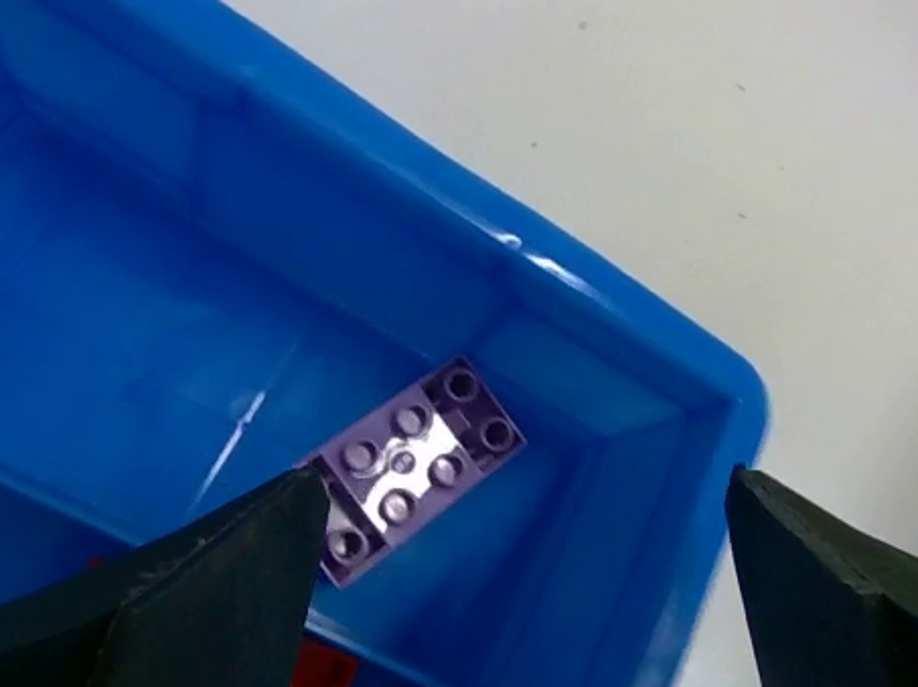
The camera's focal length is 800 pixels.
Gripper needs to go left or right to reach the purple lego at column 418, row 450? left
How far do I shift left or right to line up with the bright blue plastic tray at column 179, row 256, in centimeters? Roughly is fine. left: 9 centimeters
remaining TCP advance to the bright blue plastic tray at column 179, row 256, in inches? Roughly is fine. about 3 inches
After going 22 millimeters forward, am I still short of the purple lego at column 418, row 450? yes
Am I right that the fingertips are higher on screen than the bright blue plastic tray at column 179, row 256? no
